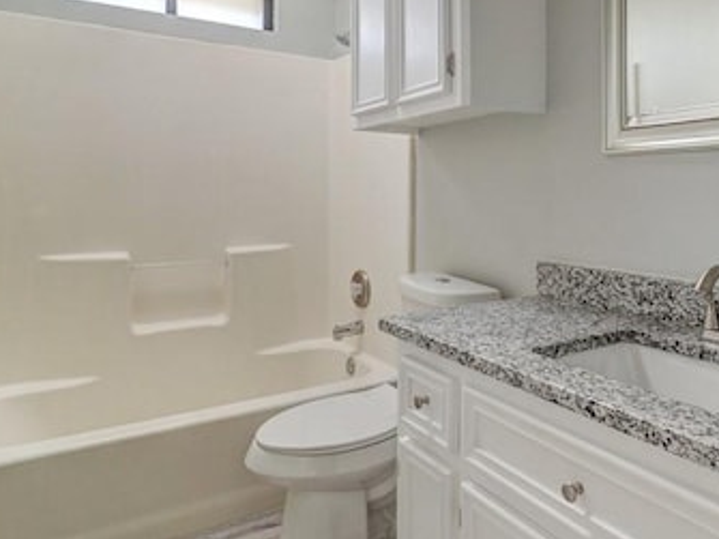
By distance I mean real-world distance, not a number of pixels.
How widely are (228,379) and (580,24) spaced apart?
2417 millimetres

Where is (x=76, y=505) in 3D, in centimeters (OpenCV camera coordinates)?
(-89, 75, 225)

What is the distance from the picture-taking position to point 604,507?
0.92 m

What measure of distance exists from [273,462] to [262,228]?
158 cm

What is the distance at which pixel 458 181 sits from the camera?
81.5 inches

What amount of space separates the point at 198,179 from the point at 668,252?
94.7 inches

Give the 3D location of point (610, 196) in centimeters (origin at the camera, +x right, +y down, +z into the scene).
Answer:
(68, -20, 146)

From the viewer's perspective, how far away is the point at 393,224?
268 cm

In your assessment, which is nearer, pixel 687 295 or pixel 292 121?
pixel 687 295

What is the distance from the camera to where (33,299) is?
9.39ft

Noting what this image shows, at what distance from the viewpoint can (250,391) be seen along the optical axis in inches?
127

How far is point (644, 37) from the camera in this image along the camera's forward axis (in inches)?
51.9

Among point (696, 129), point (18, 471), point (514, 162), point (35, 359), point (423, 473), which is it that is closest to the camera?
point (696, 129)

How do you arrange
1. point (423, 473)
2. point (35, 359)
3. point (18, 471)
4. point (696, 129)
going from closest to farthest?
point (696, 129), point (423, 473), point (18, 471), point (35, 359)

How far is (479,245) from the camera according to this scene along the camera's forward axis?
1.99 metres

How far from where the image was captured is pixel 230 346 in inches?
125

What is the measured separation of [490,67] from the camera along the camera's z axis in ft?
5.14

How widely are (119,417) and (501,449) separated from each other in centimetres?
228

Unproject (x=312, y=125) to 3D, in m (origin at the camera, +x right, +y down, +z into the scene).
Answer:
(-0.24, -0.82, 3.31)

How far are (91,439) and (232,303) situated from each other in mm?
1028

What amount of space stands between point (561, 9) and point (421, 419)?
3.97ft

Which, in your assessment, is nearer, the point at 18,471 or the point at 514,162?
the point at 514,162

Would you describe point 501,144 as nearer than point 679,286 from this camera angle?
No
